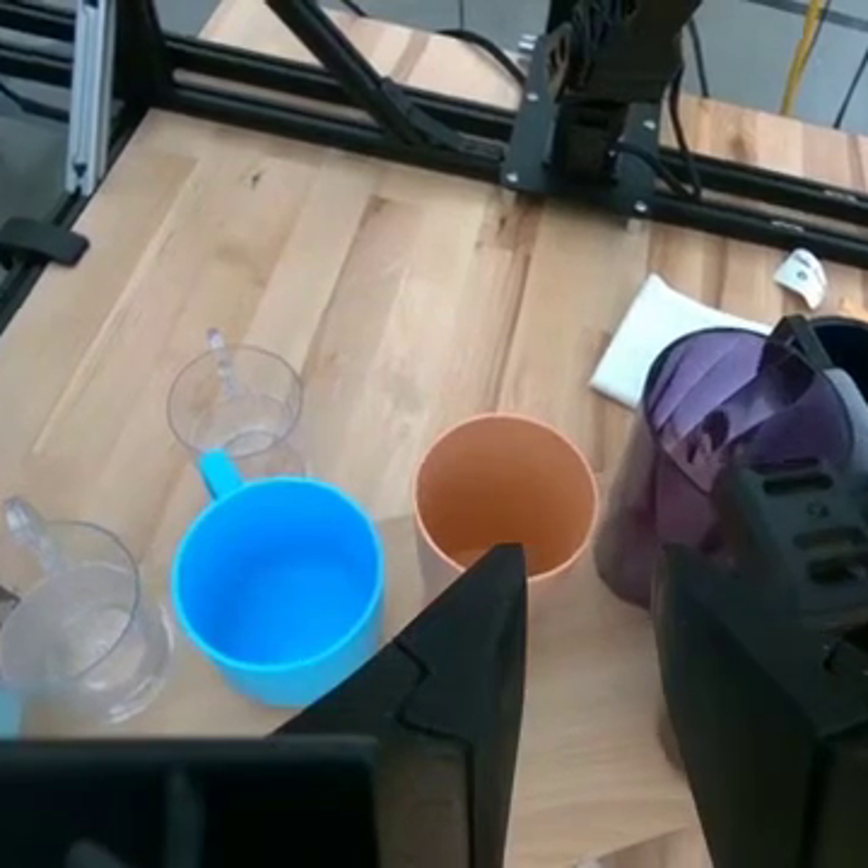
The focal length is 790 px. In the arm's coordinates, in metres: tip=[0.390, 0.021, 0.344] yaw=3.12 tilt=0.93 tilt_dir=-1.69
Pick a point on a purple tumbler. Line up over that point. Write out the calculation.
Purple tumbler: at (739, 401)
Going straight down, the gripper lands at: (452, 833)
Offset right in the image ≈ 0.110 m
Offset up in the image ≈ 0.161 m
Image right, in the arm's axes = (cos(yaw), sin(yaw)) = (cos(3.12), sin(3.12)) = (-1.000, 0.022)
Image up, in the arm's axes = (-sin(yaw), cos(yaw)) = (-0.022, -1.000)
Move = offset right * image right + offset up * image up = 0.110 * (-1.000, 0.022) + 0.161 * (-0.022, -1.000) = (-0.114, -0.159) m
Target = tip + move = (0.390, 0.021) + (-0.114, -0.159) = (0.276, -0.138) m
Distance to move = sqrt((-0.114)^2 + (-0.159)^2) = 0.196 m
Already lined up (within 0.02 m)? 0.196 >= 0.02, so no
